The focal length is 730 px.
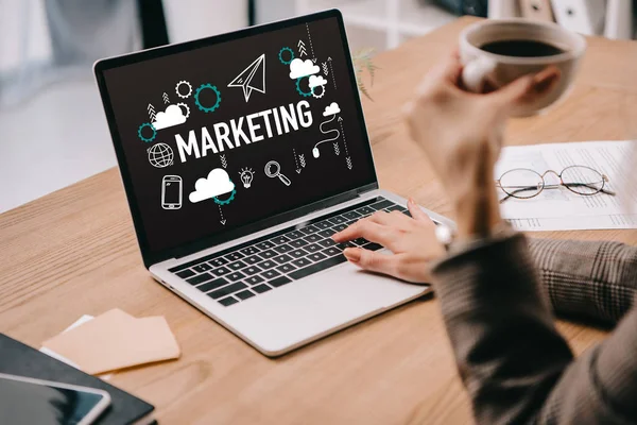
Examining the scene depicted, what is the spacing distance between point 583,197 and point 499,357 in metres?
0.60

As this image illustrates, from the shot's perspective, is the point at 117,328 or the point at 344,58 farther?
the point at 344,58

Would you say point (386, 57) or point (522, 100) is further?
point (386, 57)

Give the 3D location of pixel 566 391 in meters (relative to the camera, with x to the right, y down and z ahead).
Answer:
(0.20, 0.14, 0.59)

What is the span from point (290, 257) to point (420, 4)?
7.56 feet

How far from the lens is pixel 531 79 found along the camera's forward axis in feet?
2.27

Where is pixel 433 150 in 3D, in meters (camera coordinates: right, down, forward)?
(0.11, -0.06, 0.69)

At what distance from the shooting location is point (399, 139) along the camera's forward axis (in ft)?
4.48

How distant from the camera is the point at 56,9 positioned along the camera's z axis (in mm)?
3539

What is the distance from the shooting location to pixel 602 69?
1.67 metres

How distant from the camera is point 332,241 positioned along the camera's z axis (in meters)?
1.01

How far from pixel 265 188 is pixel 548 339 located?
20.8 inches

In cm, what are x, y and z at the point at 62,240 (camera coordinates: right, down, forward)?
(-38, 4, 107)

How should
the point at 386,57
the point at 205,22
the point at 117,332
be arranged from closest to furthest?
the point at 117,332
the point at 386,57
the point at 205,22

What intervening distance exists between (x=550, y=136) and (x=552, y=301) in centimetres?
58

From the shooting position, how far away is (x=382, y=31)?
3.15 metres

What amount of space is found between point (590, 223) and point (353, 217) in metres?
0.34

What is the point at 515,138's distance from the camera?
1.36 meters

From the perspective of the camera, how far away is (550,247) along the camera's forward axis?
901 mm

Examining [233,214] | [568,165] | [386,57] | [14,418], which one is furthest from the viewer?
[386,57]

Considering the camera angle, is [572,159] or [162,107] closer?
[162,107]

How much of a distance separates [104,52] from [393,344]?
3279 mm

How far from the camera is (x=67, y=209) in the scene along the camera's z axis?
45.4 inches
